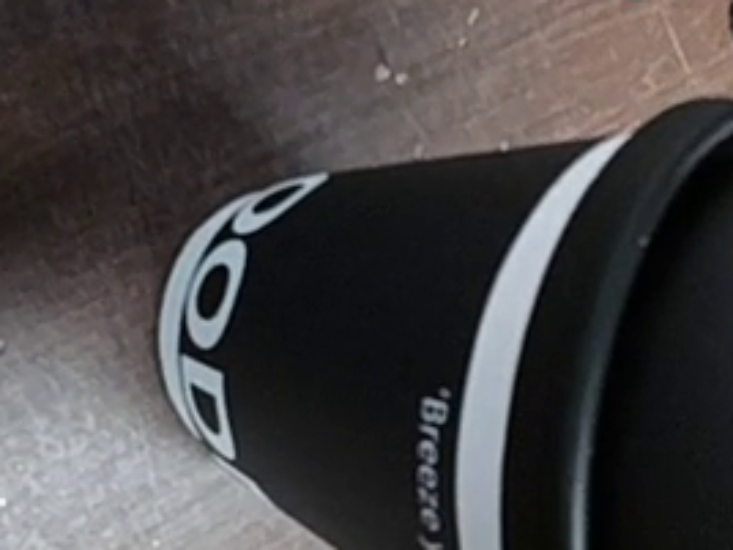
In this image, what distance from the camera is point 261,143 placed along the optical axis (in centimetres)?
18.9

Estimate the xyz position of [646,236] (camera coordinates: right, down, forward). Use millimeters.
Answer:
(28, -4, 89)

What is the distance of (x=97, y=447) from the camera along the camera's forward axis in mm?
173

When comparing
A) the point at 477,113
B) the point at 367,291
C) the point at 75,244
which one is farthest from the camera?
the point at 477,113

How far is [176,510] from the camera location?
0.606ft

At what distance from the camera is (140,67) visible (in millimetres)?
170

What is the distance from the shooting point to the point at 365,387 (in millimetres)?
114

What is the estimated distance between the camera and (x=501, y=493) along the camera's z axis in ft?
0.297

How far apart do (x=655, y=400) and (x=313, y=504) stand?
6.3 cm

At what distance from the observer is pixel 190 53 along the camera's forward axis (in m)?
0.177

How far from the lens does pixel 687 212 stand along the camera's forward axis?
0.093 meters

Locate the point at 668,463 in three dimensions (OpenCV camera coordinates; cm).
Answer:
(2.9, 1.8, 8.4)

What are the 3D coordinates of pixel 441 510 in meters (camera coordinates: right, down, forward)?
(0.008, 0.026, 0.100)

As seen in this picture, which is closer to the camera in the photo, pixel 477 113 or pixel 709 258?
pixel 709 258

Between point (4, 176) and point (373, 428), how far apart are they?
8.7cm

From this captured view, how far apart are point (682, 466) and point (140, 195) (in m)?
0.122

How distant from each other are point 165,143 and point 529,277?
10.2 centimetres

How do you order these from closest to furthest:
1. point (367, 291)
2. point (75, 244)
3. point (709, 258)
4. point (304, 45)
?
point (709, 258)
point (367, 291)
point (75, 244)
point (304, 45)

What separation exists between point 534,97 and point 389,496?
0.508 feet

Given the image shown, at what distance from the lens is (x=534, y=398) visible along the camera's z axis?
0.088 metres

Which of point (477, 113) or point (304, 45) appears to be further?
point (477, 113)

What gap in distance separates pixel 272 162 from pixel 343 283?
0.240 ft

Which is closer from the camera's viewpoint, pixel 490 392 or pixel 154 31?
pixel 490 392
